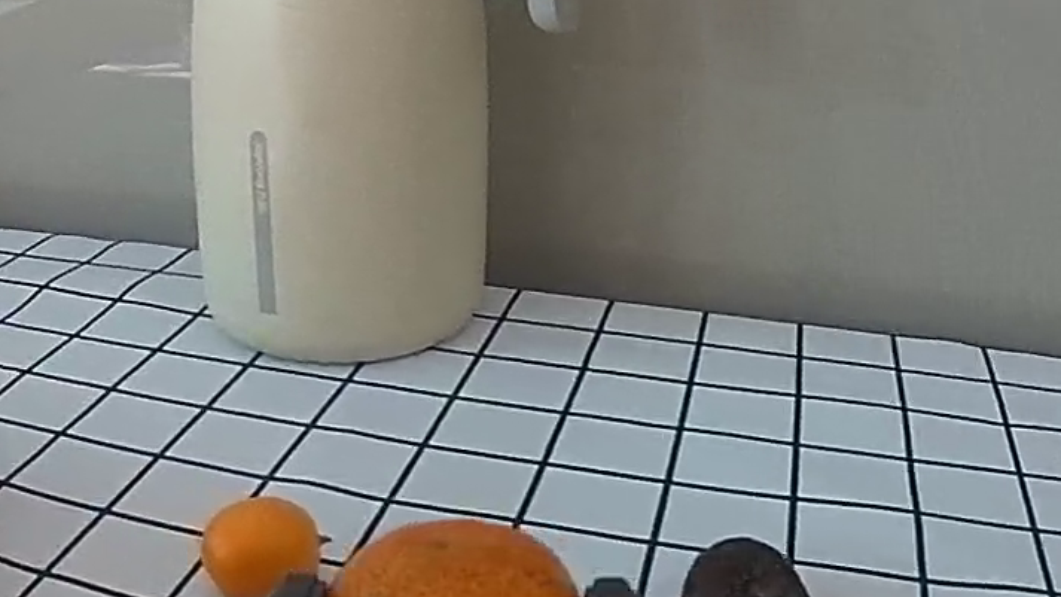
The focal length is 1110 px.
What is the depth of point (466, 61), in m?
0.466
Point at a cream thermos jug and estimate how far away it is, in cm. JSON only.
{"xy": [340, 11], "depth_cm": 43.0}
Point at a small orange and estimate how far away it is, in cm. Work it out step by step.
Position in the image: (258, 541)
Edges: (208, 572), (311, 518)
Span in the image = sqrt((311 - 208)**2 + (572 - 518)**2) = 116 px
True span ~ 3.6 cm
Distance from the camera = focal length * true span / span in the image = 1110 * 3.6 / 116 = 34.4 cm
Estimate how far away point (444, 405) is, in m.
0.464
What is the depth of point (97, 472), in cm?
41.0
